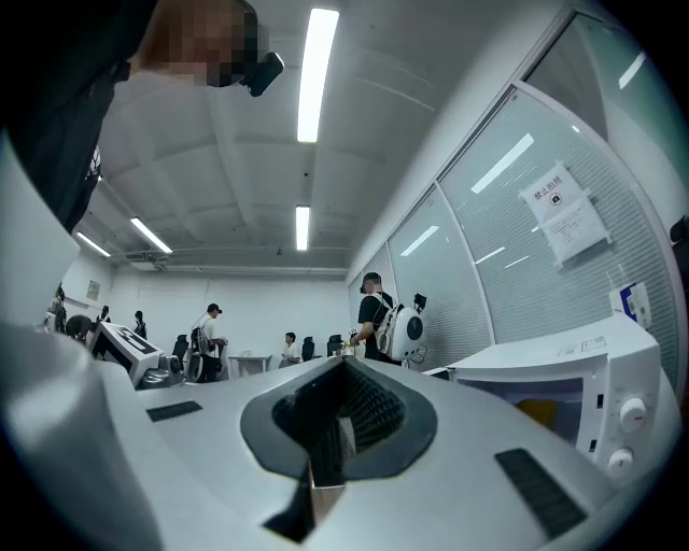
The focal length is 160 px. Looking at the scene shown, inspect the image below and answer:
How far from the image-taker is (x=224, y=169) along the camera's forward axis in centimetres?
201.6

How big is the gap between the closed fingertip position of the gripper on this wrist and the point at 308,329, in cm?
365.9

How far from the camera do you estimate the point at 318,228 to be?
363.2 centimetres

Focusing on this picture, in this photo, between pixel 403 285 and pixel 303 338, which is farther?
pixel 303 338

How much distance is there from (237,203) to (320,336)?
128.86 inches

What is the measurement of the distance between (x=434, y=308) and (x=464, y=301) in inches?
12.86

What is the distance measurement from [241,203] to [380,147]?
2632 mm

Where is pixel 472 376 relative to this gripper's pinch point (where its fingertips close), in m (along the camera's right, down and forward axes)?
(0.280, 0.161, 0.161)

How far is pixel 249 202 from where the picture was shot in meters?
2.726

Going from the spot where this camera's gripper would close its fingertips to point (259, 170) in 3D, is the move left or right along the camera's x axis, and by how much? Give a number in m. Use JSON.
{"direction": "left", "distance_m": 1.392}

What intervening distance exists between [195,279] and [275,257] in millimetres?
2179

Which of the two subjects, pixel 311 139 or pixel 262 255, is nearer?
pixel 311 139

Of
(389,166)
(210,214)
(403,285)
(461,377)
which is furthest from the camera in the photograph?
(210,214)

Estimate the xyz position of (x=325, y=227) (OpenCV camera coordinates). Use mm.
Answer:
(-453, -1126, 3612)

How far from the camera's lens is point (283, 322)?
342.9 centimetres

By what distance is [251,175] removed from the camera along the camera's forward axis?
2273 mm

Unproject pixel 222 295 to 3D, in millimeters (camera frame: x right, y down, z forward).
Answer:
(-2904, 435, 3305)

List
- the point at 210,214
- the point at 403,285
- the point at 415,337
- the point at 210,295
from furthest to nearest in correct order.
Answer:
1. the point at 210,295
2. the point at 210,214
3. the point at 403,285
4. the point at 415,337

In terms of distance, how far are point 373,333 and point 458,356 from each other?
2.349 feet

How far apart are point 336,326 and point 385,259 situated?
2131 mm

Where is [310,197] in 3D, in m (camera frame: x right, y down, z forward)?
(-0.649, -1.479, 2.821)

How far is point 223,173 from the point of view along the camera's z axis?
81.90 inches

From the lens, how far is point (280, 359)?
311.7 cm

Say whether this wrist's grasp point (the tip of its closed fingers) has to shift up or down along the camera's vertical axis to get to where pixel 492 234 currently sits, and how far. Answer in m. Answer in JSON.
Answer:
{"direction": "up", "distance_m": 0.330}

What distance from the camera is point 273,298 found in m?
3.583

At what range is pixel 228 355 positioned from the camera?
113.40 inches
